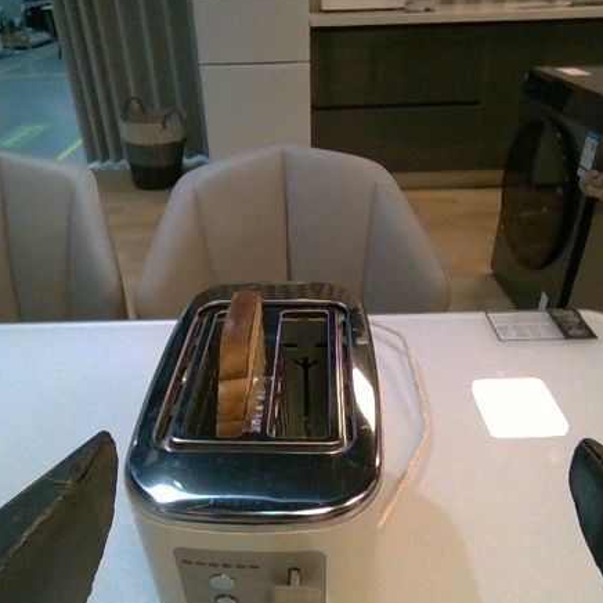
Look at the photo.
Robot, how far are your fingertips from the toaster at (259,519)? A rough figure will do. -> 20 centimeters, roughly.
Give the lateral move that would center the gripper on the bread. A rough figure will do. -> I'd say 4 centimeters left.
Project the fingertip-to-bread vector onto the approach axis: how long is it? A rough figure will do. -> 21 centimeters ahead.
